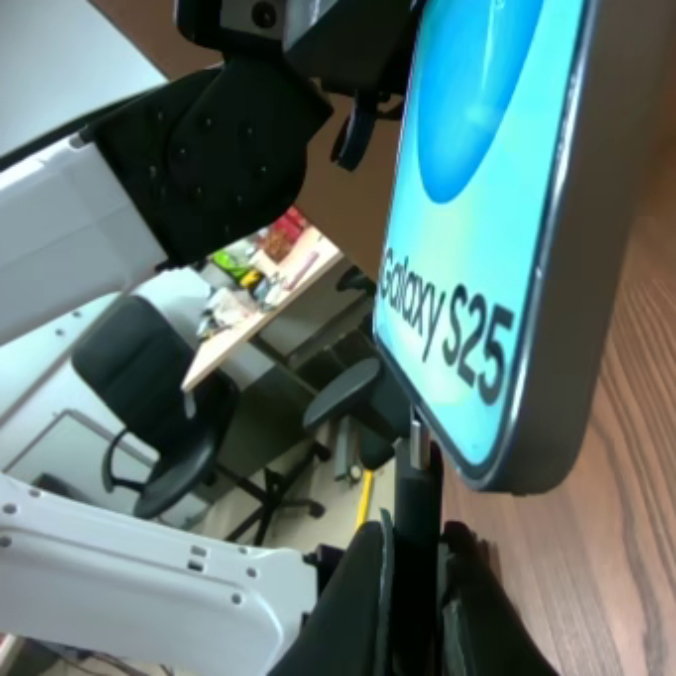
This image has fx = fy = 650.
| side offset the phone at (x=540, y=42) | 11 millimeters right |
